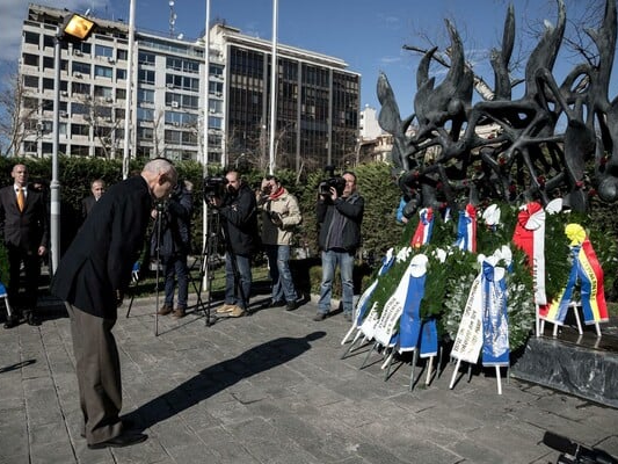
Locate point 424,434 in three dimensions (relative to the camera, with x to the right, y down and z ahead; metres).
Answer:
(0.87, 1.52, 3.59)

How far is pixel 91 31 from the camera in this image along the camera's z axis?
717 centimetres

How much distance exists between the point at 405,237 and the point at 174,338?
134 inches

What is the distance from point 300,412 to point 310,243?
34.6 feet

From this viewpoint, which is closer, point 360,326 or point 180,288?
point 360,326

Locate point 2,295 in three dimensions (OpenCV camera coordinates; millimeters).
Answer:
(-4289, 886, 6610)

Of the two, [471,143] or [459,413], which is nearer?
[459,413]

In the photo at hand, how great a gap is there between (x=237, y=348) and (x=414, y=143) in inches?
156

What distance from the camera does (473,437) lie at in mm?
3540

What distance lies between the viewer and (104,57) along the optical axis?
7321 cm

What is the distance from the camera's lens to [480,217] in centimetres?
621

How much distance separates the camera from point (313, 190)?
14.7 meters

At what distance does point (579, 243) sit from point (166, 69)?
266 ft

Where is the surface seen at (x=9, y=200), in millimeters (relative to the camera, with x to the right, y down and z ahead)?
(-4390, -467, 6926)

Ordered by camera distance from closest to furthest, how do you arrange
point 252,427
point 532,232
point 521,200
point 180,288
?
point 252,427 → point 532,232 → point 521,200 → point 180,288

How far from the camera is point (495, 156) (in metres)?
6.72

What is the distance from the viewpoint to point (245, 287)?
7.62 m

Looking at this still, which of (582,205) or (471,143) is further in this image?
(471,143)

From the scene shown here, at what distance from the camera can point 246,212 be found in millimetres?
7331

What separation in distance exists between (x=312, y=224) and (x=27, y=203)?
27.9 ft

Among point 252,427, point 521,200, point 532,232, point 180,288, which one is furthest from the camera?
point 180,288

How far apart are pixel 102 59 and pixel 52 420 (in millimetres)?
80427

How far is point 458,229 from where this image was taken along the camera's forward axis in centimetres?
585
